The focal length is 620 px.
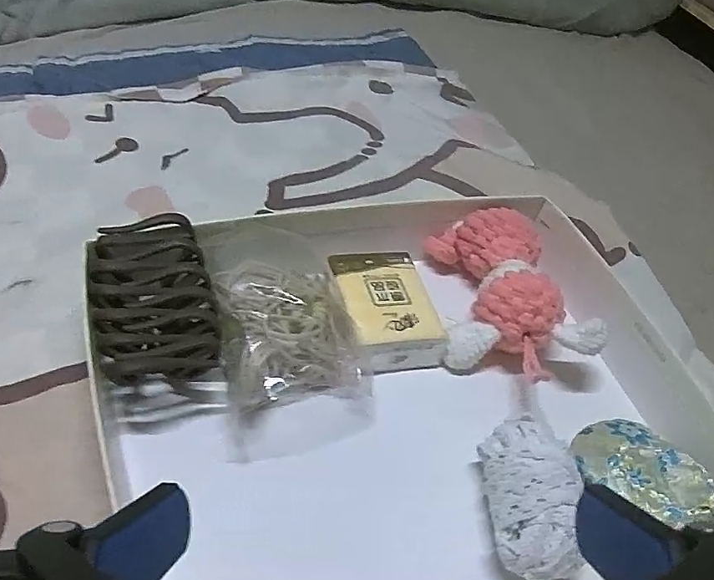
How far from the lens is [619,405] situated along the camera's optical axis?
1.224ft

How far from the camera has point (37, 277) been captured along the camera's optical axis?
342mm

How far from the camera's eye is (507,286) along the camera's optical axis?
356 millimetres

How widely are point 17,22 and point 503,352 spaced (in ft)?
1.937

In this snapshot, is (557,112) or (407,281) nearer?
(407,281)

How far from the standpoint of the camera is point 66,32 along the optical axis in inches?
22.89

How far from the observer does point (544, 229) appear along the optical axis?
0.441 meters

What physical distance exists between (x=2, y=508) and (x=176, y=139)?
30.5cm

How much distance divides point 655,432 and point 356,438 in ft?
0.649

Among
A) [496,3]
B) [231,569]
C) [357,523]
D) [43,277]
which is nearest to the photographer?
[231,569]

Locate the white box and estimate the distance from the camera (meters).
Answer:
(632, 335), 0.376 meters

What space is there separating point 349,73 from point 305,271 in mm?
287

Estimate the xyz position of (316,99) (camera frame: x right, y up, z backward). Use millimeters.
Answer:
(-37, 168, -534)

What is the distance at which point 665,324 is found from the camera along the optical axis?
419mm

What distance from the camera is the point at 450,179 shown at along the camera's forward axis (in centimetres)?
48.9

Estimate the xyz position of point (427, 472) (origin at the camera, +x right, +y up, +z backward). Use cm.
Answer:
(3.7, -9.4, -31.2)

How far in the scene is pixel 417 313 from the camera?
1.160ft

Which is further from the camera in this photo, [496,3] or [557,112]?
[496,3]
